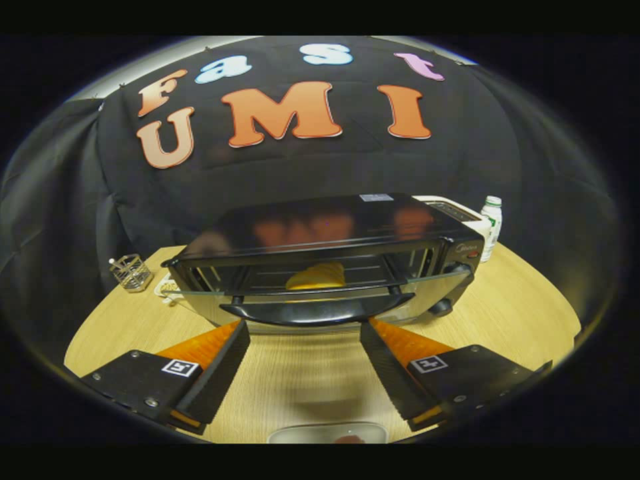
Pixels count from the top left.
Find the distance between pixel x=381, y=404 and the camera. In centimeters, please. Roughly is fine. 17cm
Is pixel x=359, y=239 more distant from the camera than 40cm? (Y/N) N
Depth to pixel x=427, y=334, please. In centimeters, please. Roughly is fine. 27cm
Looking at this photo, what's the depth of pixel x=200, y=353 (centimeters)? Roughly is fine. 9cm
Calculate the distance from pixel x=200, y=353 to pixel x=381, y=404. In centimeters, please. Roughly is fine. 22cm
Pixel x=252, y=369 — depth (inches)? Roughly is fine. 9in
